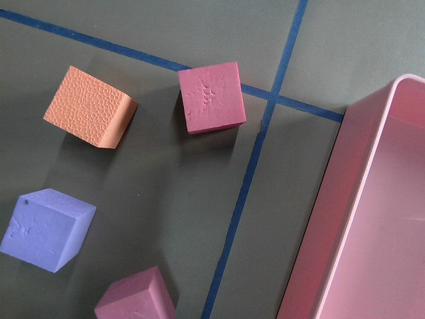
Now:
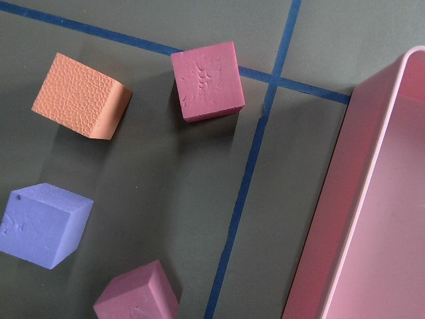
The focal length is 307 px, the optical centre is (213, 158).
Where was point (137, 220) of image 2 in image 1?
[137, 227]
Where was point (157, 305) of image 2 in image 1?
[156, 309]
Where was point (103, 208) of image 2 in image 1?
[105, 214]
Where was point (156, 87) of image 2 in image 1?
[161, 100]
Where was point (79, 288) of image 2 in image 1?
[78, 292]
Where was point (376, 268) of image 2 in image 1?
[365, 278]
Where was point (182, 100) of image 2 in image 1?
[187, 114]
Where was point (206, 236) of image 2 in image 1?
[204, 244]
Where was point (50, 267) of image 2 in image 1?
[54, 271]
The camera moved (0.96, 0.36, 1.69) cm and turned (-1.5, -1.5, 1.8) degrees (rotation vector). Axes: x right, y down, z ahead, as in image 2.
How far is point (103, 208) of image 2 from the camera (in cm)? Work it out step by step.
Same point in image 1: (105, 214)
Lens distortion: small
With the camera's turn undone = (105, 214) rotated by (1.5, 1.5, -1.8) degrees = (116, 208)
Shift in x = 116 - 103 = 13 px
Pixels from centre = 116 - 213 = -97 px
Depth = (focal length * move right - pixels from centre * move ahead) / shift = (307 * 0.96 - (-97) * 1.69) / 13 = (294.72 - (-163.93)) / 13 = 458.65 / 13 = 35.3 cm
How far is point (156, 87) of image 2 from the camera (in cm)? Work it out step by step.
Same point in image 1: (161, 100)
Lens distortion: small
With the camera's turn undone = (161, 100) rotated by (1.5, 1.5, -1.8) degrees = (167, 93)
Shift in x = 167 - 156 = 11 px
Pixels from centre = 167 - 213 = -46 px
Depth = (focal length * move right - pixels from centre * move ahead) / shift = (307 * 0.96 - (-46) * 1.69) / 11 = (294.72 - (-77.74)) / 11 = 372.46 / 11 = 33.9 cm
